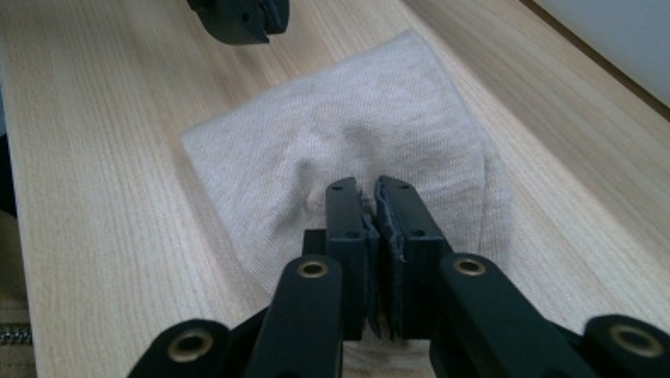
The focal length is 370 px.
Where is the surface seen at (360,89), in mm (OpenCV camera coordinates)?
(7, -27, 100)

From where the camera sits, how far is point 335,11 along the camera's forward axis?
16.9cm

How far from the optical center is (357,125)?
0.310 feet

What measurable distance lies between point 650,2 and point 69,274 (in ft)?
0.68

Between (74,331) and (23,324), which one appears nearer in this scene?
(74,331)

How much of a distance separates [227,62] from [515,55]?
0.12 m

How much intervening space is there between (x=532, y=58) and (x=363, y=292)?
0.14 meters

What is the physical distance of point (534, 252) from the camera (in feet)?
0.38

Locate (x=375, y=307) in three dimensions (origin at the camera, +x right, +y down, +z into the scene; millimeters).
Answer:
(8, 23, 71)

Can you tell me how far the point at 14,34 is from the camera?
17.3cm

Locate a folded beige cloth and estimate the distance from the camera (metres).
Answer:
[358, 125], 0.094 metres

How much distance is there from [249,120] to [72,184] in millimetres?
78

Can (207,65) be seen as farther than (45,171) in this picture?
Yes

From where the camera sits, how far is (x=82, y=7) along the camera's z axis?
0.590 ft

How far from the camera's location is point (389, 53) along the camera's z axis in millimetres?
106

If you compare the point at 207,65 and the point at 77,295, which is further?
the point at 207,65

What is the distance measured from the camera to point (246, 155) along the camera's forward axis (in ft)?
0.34

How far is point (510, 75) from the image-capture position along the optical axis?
0.15 m
